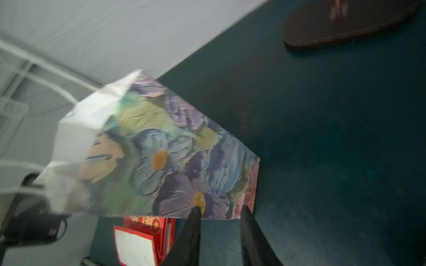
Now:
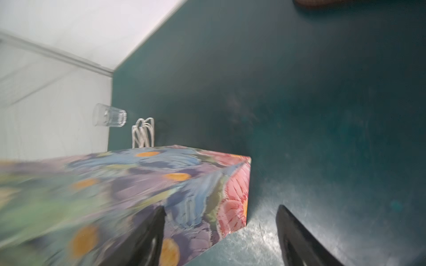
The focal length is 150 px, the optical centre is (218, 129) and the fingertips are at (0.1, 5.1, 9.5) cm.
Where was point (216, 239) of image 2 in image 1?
[229, 216]
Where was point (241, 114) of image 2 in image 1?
[249, 122]
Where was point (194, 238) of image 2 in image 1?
[216, 205]
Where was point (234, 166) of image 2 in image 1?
[251, 156]
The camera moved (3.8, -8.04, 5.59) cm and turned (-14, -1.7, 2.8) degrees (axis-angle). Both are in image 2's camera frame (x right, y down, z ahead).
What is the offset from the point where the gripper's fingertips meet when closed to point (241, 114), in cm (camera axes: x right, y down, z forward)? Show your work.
In image 1: (249, 122)
Lens distortion: small
With the camera's turn undone = (249, 122) rotated by (14, 1.7, -2.8) degrees = (254, 82)
Shift in y = 82 - 114 = -32 px
Pixels from centre = 82 - 129 = -47 px
Depth = (focal length × move down - pixels from centre × move ahead) / shift = (150 × (-8.04) - (-47) × 5.59) / (-32) = (-1206 - (-262.73)) / (-32) = -943.27 / (-32) = 29.5 cm
Right of the camera ≈ 4.6 cm
Down from the camera ≈ -2.8 cm
From the fingertips = (right, down, depth) - fingertips = (4.6, -2.8, 29.5) - (0.1, 5.1, 9.5) = (4.5, -7.9, 20.0) cm
Between the fingers? no
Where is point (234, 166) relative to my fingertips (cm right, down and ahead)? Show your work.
In image 1: (251, 156)
Lens distortion: small
With the camera's turn undone = (251, 156) rotated by (14, 1.7, -2.8) degrees = (256, 117)
Shift in y = 117 - 166 = -49 px
Pixels from centre = 117 - 129 = -12 px
Depth = (focal length × move down - pixels from centre × move ahead) / shift = (150 × (-8.04) - (-12) × 5.59) / (-49) = (-1206 - (-67.08)) / (-49) = -1138.92 / (-49) = 23.2 cm
Right of the camera ≈ 2.5 cm
Down from the camera ≈ 5.4 cm
From the fingertips = (right, down, depth) - fingertips = (2.5, 5.4, 23.2) - (0.1, 5.1, 9.5) = (2.4, 0.3, 13.7) cm
Between the fingers? no
